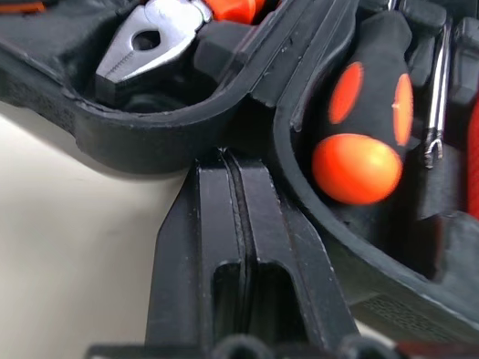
Quick one: is the black-orange handle at (368, 117) under 0.05 metres wide?
Answer:
Yes
Camera-to-black-orange handle at (368, 117) range in metres?
Answer:
Estimated at 0.096 metres.
